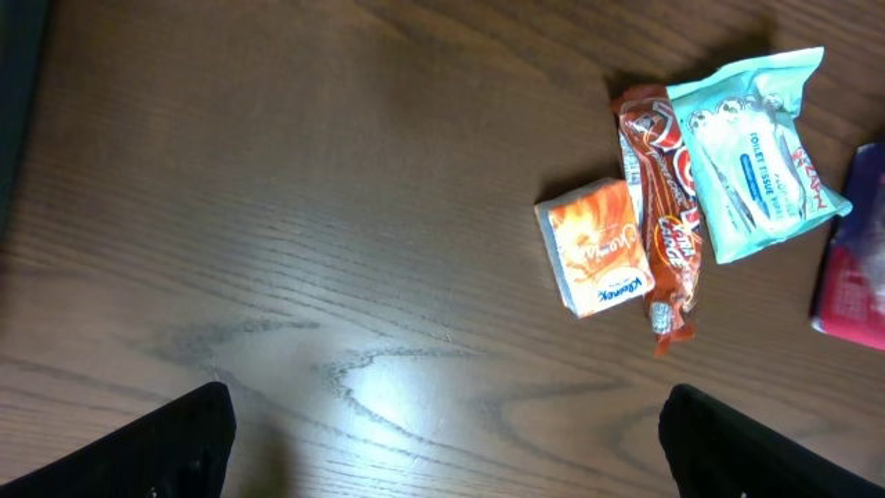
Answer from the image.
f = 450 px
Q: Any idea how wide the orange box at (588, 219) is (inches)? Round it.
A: The orange box at (588, 219): about 2 inches.
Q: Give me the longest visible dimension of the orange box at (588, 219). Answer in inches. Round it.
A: Somewhere around 3 inches.
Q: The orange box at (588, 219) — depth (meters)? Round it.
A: The camera is 0.26 meters from the orange box at (588, 219).
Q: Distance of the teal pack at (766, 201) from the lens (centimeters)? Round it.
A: About 26 centimeters.
